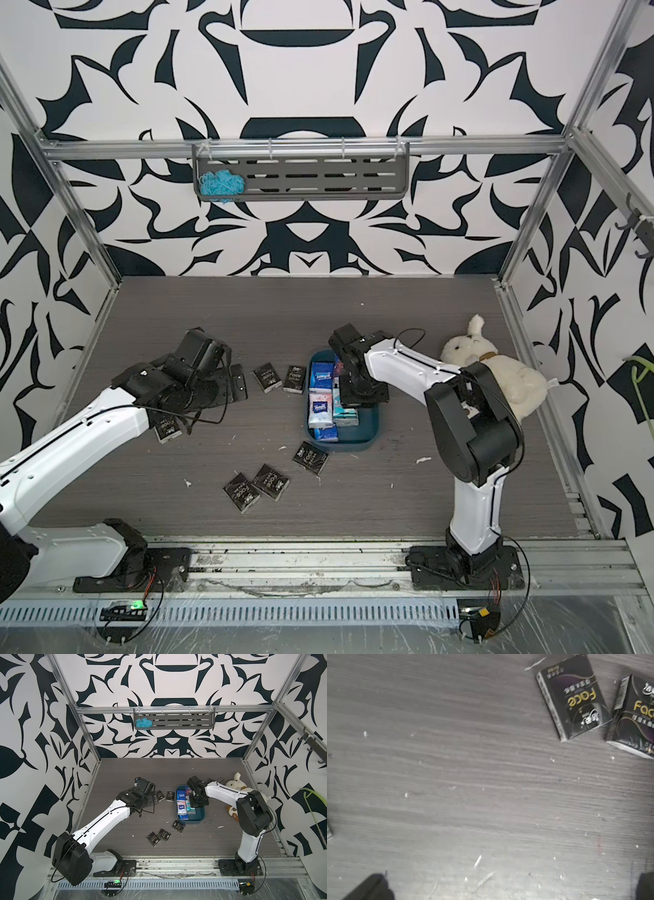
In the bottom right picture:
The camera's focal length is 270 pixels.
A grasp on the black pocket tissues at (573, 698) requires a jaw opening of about 49 millimetres.
